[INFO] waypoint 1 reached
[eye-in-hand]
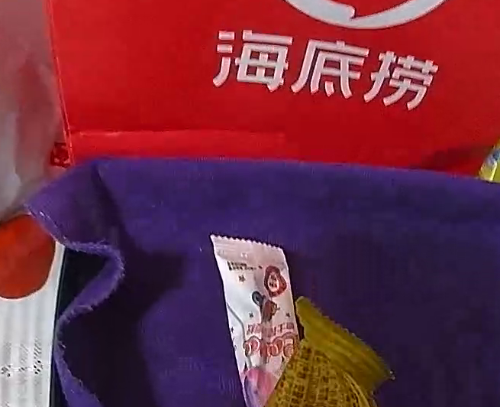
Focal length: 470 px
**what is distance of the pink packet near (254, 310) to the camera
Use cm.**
17.5

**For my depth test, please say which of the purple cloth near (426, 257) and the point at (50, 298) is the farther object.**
purple cloth near (426, 257)

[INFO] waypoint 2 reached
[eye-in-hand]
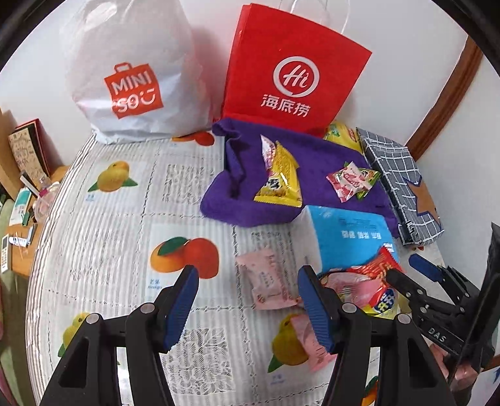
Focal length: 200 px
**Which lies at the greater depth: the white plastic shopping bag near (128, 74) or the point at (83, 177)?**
point at (83, 177)

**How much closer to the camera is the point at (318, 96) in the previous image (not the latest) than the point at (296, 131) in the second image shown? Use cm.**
19.1

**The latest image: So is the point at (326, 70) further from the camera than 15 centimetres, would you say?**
yep

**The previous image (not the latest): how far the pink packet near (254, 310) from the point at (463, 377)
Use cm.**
11.0

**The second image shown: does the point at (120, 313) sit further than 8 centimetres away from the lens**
yep

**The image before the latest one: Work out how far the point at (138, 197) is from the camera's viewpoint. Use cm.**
21.5

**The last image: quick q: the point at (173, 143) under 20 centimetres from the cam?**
nope

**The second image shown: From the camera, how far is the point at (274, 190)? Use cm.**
27.4

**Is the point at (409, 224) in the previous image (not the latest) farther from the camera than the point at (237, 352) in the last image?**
yep

